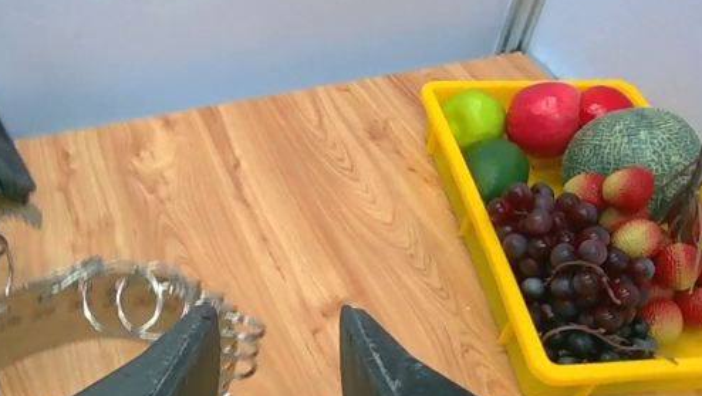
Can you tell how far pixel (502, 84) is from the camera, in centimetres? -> 70.8 centimetres.
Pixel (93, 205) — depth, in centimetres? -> 58.5 centimetres.
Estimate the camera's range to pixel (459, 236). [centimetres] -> 61.7 centimetres.
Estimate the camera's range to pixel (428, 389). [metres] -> 0.092 metres.
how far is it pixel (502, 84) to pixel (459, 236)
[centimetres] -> 19.6 centimetres.
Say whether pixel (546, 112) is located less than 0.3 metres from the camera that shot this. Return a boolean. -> False
